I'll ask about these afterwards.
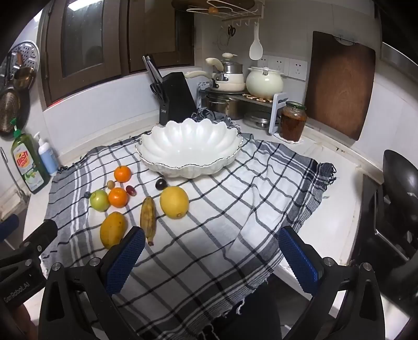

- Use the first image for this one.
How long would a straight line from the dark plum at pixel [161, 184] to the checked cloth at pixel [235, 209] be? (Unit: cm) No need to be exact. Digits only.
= 17
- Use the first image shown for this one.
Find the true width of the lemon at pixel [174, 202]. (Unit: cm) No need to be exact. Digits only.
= 5
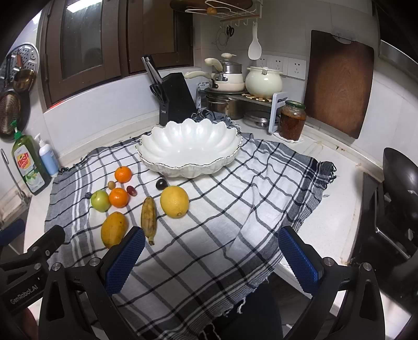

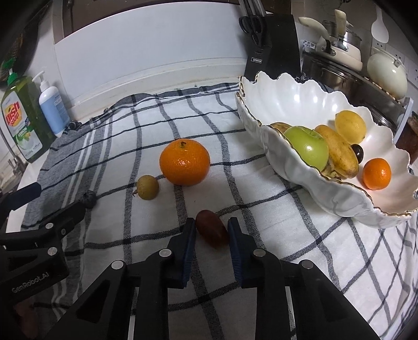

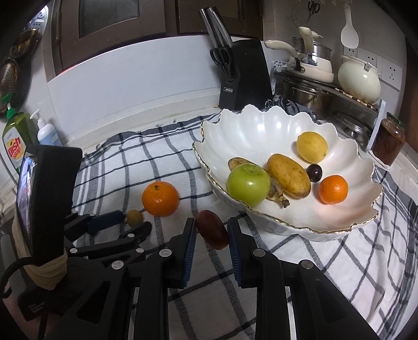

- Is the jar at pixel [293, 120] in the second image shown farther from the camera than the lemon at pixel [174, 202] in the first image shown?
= Yes
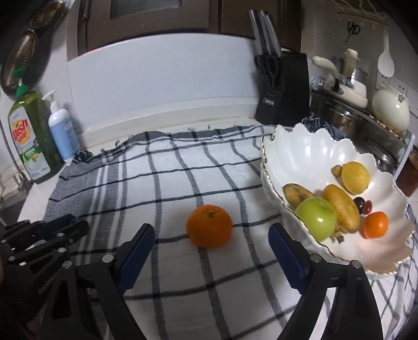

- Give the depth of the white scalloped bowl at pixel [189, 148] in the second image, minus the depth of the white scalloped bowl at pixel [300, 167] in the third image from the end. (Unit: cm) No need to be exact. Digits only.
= 41
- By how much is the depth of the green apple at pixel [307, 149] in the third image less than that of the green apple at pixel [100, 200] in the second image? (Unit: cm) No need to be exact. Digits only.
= 18
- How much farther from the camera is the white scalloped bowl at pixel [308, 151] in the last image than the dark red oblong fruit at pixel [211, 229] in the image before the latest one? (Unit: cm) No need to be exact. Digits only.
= 15
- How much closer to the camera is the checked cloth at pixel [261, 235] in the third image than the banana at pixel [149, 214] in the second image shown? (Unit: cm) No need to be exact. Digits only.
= 16
